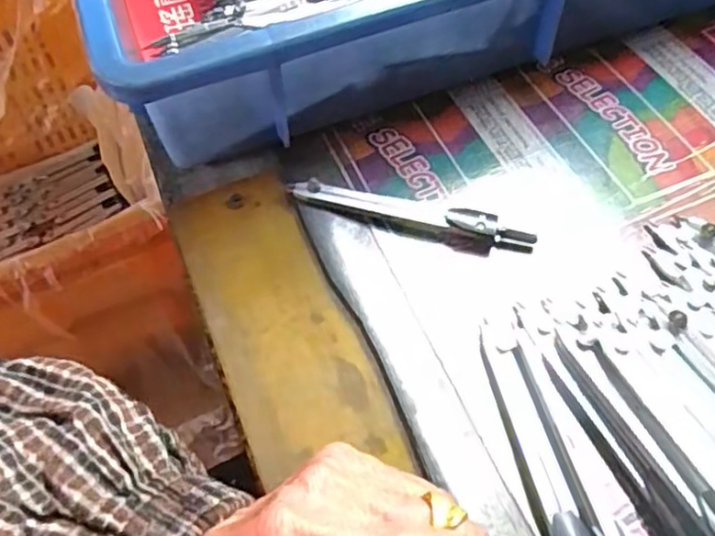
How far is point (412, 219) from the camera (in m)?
0.30
